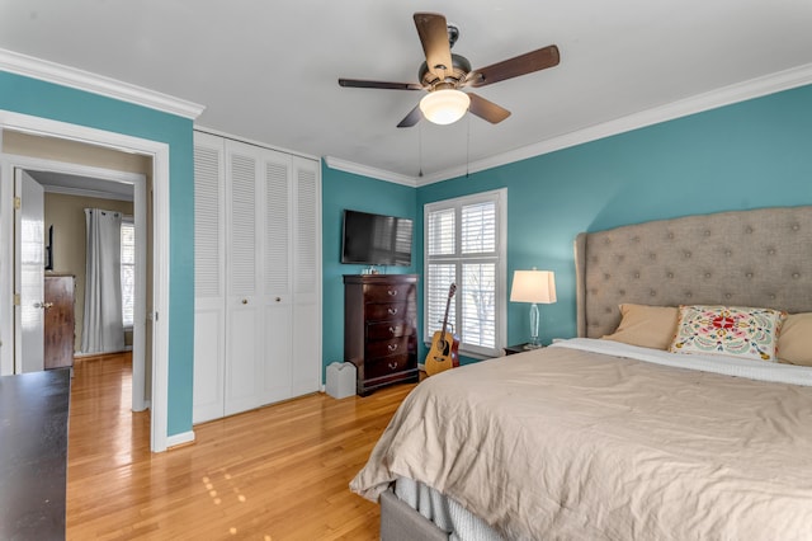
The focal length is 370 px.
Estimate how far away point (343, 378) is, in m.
3.654
